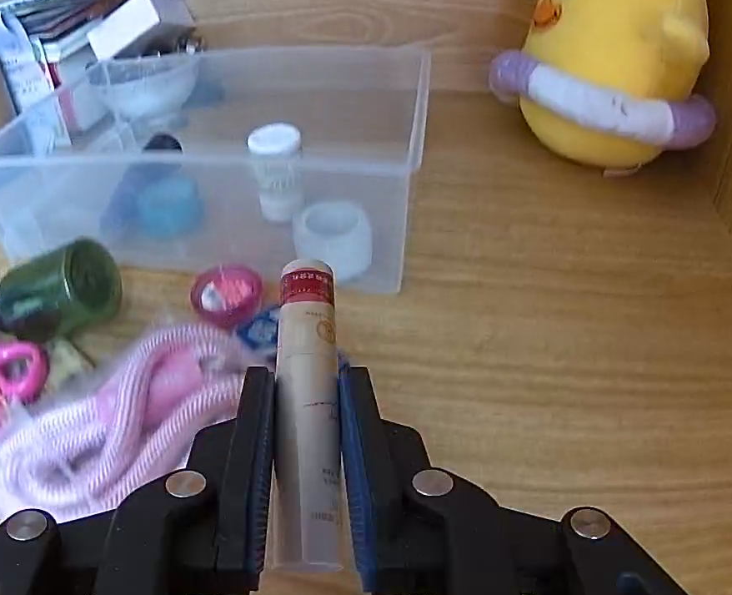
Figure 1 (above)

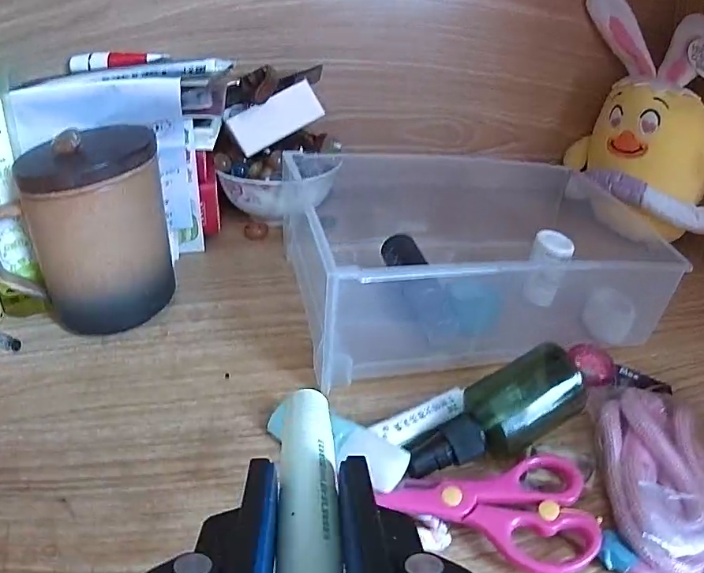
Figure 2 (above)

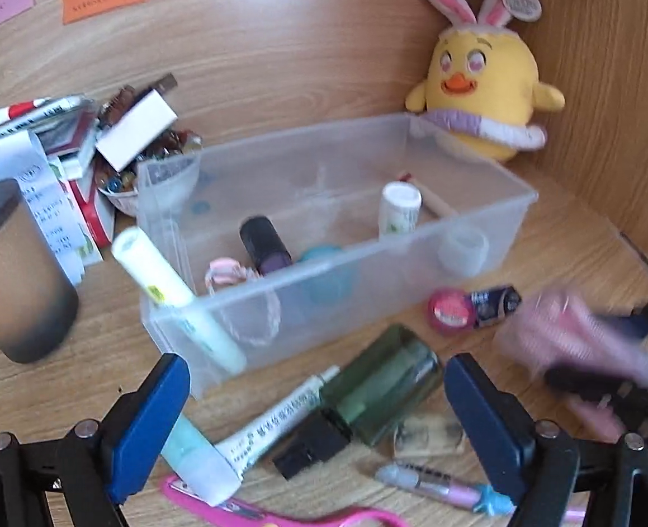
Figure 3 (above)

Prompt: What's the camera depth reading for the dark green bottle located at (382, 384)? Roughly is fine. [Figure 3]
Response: It's about 15 cm away.

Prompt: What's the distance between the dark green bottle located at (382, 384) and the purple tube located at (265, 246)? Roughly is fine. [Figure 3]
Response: 13 cm or so.

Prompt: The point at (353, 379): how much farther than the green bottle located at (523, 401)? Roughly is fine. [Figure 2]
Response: 6 cm.

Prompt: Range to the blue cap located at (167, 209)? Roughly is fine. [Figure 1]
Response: Approximately 23 cm.

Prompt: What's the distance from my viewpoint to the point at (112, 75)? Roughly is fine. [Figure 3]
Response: It's about 26 cm away.

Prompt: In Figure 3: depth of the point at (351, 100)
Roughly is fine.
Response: 40 cm.

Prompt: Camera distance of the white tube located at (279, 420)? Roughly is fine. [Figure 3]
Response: It's roughly 16 cm from the lens.

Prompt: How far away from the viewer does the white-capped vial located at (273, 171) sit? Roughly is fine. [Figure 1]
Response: About 21 cm.

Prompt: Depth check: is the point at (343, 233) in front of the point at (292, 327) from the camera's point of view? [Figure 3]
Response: No

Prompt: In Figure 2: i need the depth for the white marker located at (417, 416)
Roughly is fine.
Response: 23 cm, roughly.

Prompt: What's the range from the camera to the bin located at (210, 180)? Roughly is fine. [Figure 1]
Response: 22 cm or so.

